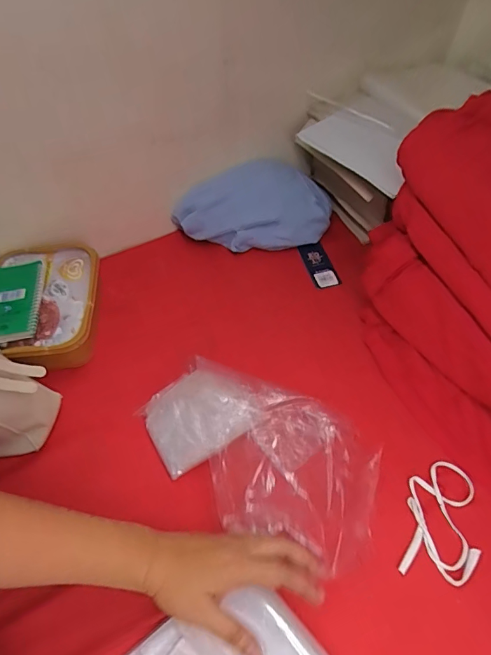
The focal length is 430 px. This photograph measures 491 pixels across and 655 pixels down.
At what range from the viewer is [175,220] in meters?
0.787

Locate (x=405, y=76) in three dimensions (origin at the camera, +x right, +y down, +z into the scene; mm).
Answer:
(327, -514, 871)

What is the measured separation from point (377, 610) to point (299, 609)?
0.087 m

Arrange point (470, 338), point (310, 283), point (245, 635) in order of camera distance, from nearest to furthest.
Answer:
point (245, 635), point (470, 338), point (310, 283)

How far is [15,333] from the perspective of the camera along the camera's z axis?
59.5cm

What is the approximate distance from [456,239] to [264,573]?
42.4 cm

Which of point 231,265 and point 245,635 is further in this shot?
point 231,265

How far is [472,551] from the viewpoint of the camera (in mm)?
488

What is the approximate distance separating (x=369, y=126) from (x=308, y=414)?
463 mm

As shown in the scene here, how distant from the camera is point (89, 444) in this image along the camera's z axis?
1.897ft

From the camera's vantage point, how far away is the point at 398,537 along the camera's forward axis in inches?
19.69

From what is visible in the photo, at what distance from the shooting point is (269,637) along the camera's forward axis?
0.426 metres

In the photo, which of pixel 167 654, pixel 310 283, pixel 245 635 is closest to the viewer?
pixel 245 635

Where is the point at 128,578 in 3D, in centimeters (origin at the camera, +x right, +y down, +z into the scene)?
(-10.7, 22.9, 38.9)

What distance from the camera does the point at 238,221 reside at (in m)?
0.770

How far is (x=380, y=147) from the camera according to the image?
685 millimetres

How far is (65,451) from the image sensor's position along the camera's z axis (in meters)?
0.574

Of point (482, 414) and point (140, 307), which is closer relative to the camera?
point (482, 414)

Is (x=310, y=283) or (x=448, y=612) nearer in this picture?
(x=448, y=612)

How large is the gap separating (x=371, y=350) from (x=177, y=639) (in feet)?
1.468

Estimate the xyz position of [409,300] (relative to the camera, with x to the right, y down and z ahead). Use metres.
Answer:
(0.219, -0.036, 0.570)

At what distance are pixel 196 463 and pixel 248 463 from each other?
102 millimetres

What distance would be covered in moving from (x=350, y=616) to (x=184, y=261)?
1.924 feet
